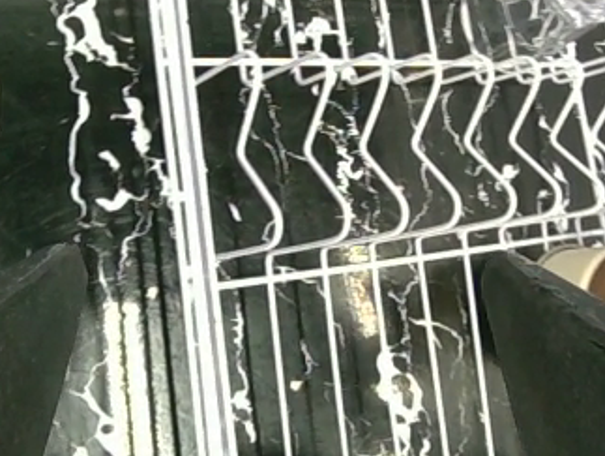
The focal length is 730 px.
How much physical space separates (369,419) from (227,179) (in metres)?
0.151

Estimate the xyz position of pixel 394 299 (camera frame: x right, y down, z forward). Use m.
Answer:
(0.052, 0.040, 0.417)

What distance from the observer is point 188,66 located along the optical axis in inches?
10.03

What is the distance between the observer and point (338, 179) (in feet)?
1.340

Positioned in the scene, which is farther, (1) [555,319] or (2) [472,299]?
(2) [472,299]

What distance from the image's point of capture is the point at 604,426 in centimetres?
9.8

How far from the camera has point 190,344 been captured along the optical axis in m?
0.352

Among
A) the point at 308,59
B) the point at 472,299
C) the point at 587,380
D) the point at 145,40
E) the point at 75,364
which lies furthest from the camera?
the point at 472,299

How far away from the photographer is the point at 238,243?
38.0 cm

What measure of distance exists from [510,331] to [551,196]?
14.16 inches

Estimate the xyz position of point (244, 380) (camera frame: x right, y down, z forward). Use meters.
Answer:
(-0.029, 0.076, 0.375)

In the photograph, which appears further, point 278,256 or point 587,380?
point 278,256

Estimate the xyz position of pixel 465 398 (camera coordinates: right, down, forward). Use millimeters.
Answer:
(94, 98, 430)

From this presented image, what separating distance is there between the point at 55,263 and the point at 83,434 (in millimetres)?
229

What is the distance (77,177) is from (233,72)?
100 mm

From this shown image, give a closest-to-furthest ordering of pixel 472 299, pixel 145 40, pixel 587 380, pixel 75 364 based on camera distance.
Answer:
pixel 587 380 → pixel 75 364 → pixel 145 40 → pixel 472 299

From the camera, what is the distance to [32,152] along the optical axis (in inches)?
13.41

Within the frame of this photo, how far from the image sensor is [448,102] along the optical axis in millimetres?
446

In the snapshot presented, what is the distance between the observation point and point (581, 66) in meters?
0.490

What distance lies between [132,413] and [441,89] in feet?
0.843

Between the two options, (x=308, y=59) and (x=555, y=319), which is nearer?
(x=555, y=319)

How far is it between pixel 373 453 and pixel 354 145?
16.9cm

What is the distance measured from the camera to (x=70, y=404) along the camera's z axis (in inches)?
13.34
